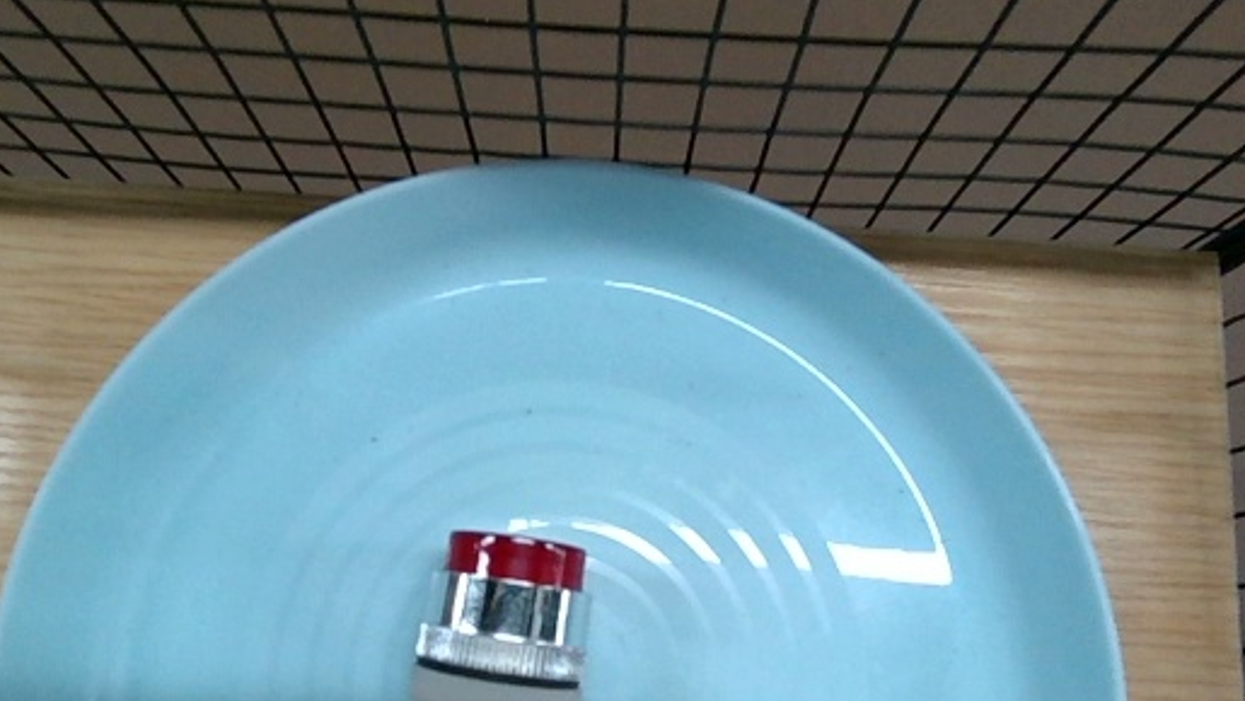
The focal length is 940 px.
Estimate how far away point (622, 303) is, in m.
0.175
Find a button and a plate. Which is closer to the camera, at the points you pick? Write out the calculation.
Button: at (496, 694), depth ≈ 14.4 cm
Plate: at (255, 503), depth ≈ 17.1 cm
Depths: 14.4 < 17.1
Closer to the camera: button
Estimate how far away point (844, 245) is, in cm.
16.4
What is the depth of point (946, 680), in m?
0.164
